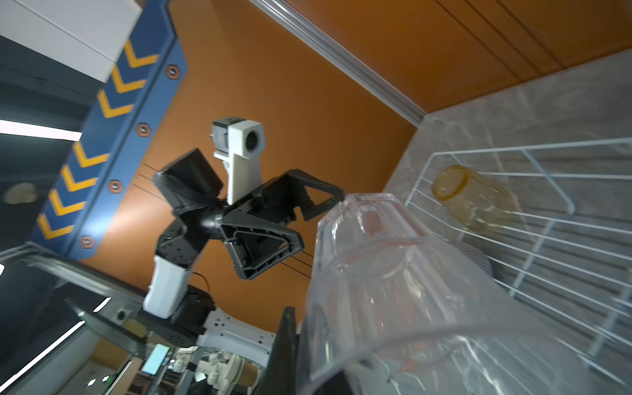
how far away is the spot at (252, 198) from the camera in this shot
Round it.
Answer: 10 inches.
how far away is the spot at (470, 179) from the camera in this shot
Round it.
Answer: 13 inches.
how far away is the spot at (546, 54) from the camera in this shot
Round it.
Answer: 17 inches.
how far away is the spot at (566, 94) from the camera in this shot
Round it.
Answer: 15 inches.
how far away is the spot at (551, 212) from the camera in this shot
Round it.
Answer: 12 inches.
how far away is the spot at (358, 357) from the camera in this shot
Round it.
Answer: 3 inches.
